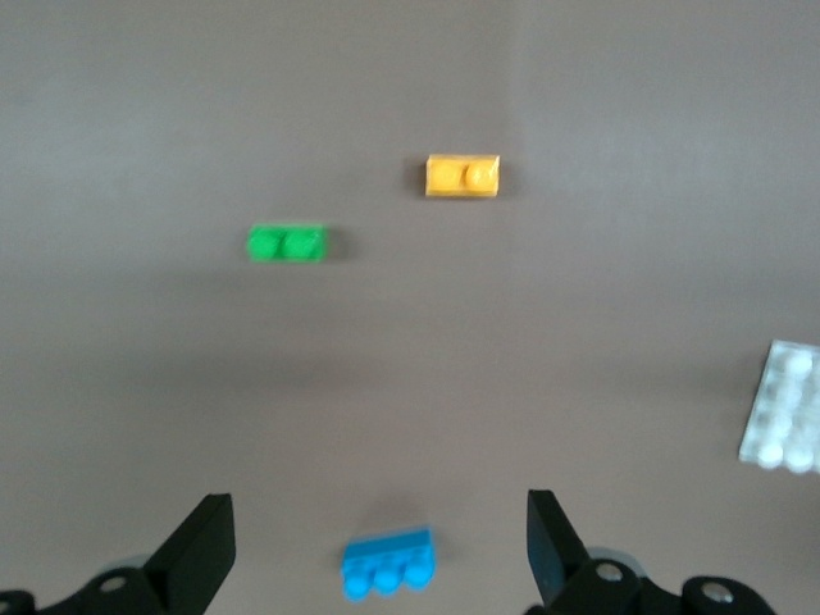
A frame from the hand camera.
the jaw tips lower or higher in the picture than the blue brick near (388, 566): higher
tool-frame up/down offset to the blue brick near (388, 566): down: 8.9 inches
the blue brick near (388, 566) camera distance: 19.8 inches
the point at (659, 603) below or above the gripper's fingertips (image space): below
